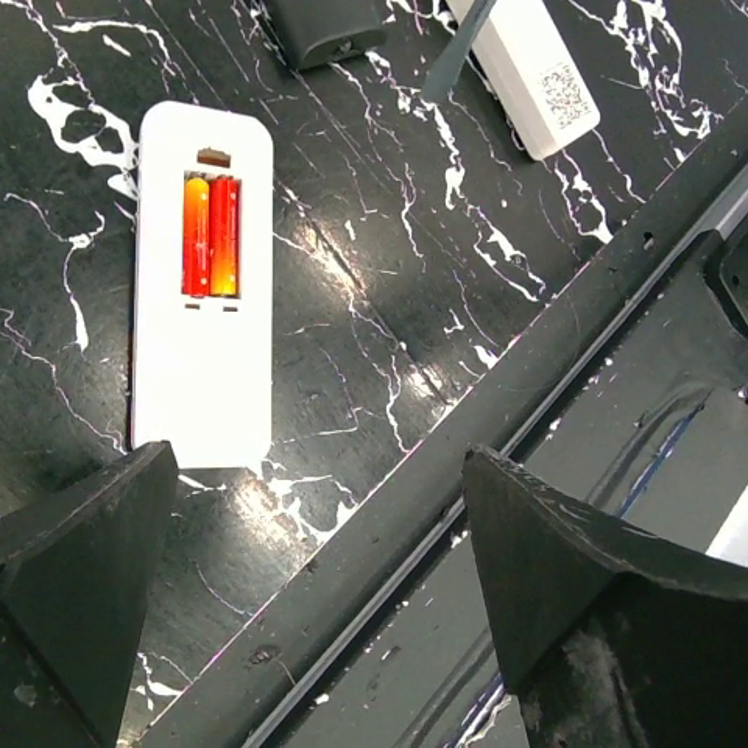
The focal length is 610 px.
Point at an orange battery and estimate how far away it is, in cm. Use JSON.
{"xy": [225, 195], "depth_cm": 22.0}
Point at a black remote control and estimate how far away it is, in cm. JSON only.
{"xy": [318, 31], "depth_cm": 24.5}
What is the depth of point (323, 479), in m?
0.247
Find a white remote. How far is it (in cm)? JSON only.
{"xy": [524, 55], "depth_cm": 28.1}
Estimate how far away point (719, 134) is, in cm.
36.9
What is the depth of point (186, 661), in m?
0.220
